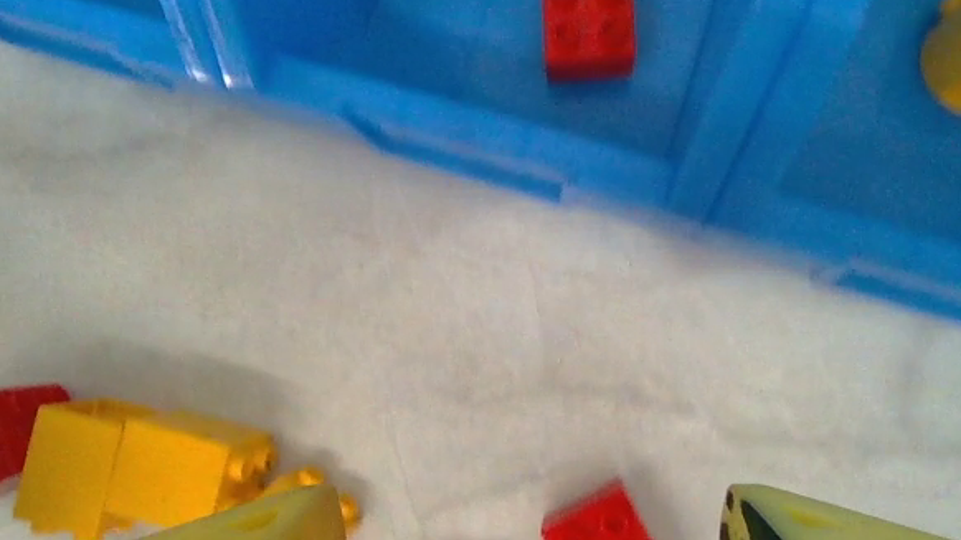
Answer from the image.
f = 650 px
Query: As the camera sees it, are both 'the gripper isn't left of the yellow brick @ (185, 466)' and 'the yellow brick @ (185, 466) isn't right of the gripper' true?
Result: yes
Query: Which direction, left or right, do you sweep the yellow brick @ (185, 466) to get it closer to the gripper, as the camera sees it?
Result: right
